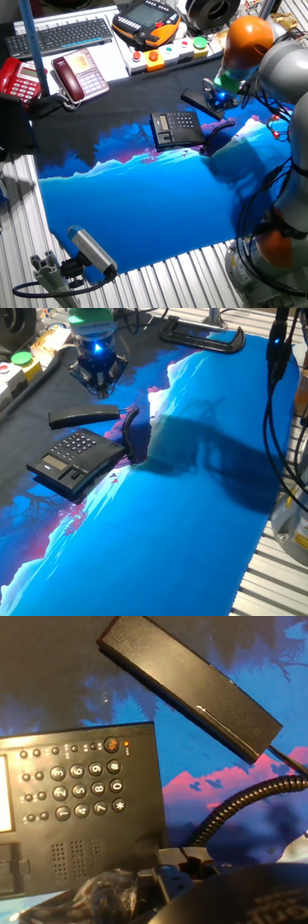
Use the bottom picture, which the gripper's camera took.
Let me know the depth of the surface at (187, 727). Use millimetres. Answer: 250 millimetres
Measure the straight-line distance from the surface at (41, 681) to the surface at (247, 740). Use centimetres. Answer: 13.2 centimetres
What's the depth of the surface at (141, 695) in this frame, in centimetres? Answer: 24.6 centimetres
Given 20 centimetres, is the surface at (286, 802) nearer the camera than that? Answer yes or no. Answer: No
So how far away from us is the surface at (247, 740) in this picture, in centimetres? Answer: 24.1 centimetres
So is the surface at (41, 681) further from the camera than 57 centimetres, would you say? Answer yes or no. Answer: No
